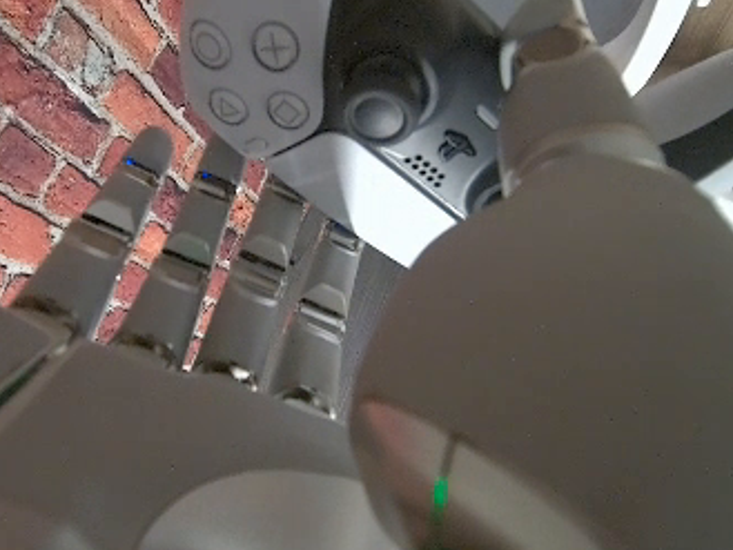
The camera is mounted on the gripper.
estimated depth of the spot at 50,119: 52 cm
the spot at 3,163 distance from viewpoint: 49 cm
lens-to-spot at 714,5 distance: 48 cm
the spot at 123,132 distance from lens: 63 cm
